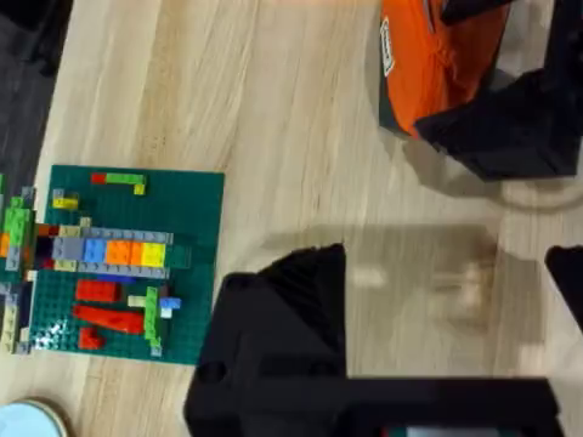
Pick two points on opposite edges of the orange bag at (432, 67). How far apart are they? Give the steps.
True span ≈ 7.7 cm
Edge pixels: (383, 65), (486, 71)
Span in pixels = √((486 - 383)² + (71 - 65)²) = 103 px
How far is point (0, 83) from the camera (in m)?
1.41
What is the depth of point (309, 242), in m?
0.36
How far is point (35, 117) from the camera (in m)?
1.39
